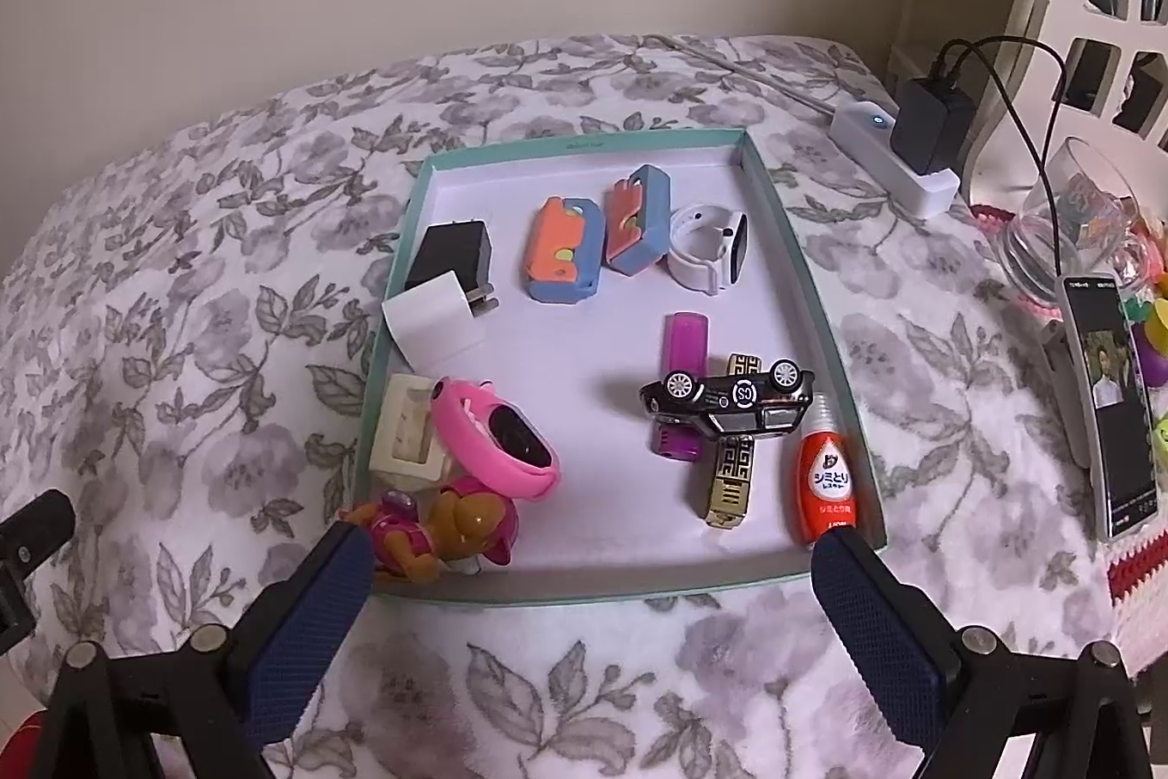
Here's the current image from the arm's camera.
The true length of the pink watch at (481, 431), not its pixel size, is 68 millimeters.
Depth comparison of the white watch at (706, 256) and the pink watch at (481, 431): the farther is the white watch.
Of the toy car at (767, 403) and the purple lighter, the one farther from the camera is the purple lighter.
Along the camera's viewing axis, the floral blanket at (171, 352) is 314 millimeters out.
